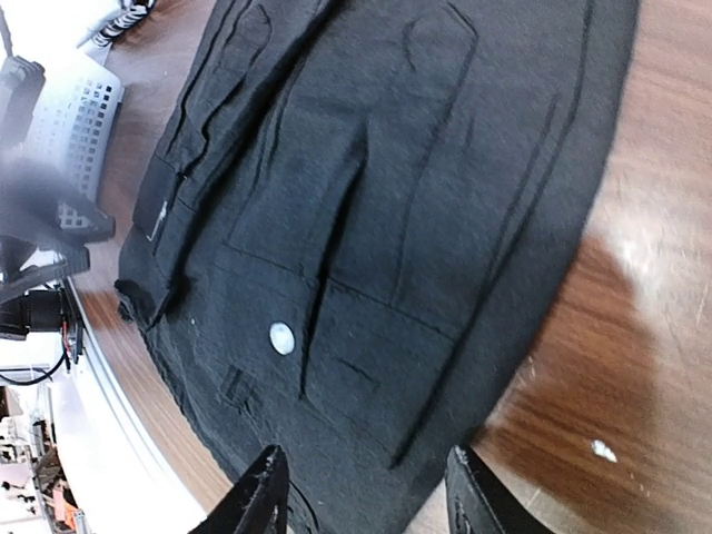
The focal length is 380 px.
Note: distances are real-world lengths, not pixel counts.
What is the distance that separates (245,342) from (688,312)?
0.158 metres

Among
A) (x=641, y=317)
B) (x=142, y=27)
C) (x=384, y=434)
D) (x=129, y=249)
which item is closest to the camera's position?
(x=641, y=317)

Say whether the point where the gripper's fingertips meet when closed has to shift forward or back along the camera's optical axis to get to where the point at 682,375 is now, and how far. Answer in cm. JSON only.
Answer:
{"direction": "back", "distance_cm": 1.8}

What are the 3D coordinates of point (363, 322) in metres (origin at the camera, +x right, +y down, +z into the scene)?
(0.001, 0.018, 0.121)

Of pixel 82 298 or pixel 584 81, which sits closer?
pixel 584 81

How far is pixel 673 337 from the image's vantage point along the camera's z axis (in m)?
0.076

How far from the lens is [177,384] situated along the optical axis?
21.6 centimetres

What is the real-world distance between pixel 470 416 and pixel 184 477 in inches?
8.87

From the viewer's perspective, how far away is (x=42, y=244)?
162 mm

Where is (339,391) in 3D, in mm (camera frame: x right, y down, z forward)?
(-8, 44, 126)

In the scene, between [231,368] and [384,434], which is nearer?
[384,434]

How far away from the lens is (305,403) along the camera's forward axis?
5.41 inches

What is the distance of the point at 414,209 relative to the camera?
11.0 centimetres

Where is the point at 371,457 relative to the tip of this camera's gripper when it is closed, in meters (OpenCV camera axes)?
(0.002, 0.012, 0.026)

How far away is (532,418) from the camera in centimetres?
9.9

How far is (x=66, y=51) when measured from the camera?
0.865 feet

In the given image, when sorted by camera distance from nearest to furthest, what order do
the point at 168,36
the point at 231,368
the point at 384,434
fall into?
the point at 384,434
the point at 231,368
the point at 168,36

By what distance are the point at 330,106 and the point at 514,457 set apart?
0.138 m

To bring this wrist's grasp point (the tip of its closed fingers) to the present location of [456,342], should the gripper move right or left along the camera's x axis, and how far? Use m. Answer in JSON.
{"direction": "right", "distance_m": 0.026}

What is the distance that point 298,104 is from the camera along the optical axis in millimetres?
143

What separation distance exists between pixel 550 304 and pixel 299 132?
0.358 feet

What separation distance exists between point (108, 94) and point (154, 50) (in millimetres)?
81

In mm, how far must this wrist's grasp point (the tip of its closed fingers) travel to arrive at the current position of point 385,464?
27

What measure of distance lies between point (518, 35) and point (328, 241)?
0.095m

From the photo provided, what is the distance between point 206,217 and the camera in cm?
18.2

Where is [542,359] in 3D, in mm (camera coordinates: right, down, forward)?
(52, 28, 99)

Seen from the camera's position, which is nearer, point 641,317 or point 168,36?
point 641,317
